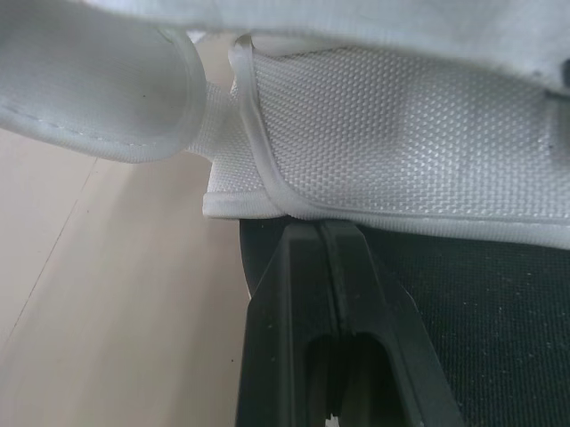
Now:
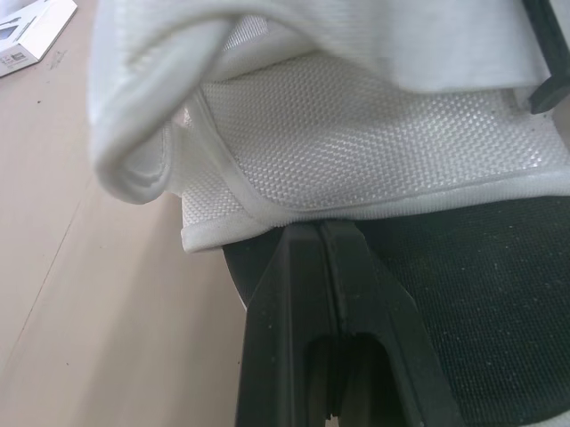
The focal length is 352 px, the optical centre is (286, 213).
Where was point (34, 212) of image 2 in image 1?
[32, 208]
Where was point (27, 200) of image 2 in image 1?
[25, 197]
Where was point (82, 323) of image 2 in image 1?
[79, 320]
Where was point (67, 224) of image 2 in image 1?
[66, 221]
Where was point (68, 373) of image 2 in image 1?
[64, 370]
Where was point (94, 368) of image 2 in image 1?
[91, 366]
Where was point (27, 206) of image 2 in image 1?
[25, 203]
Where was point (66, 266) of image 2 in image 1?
[64, 262]
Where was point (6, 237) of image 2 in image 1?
[3, 234]
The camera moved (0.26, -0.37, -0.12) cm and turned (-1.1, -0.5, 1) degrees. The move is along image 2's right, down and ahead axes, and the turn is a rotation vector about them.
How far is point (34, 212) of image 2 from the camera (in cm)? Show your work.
In image 1: (32, 208)
Lens distortion: small
Without the rotation = (32, 208) rotated by (1.1, 0.5, -1) degrees = (36, 206)
Shift in y = 206 - 212 = -6 px, too small to triangulate
Depth by eye ≈ 23.6 cm
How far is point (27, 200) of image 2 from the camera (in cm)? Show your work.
In image 1: (25, 197)
Lens distortion: small
Without the rotation = (25, 197) rotated by (1.1, 0.5, -1) degrees = (29, 195)
Shift in y = 195 - 200 = -5 px, too small to triangulate
Depth by eye ≈ 25.0 cm
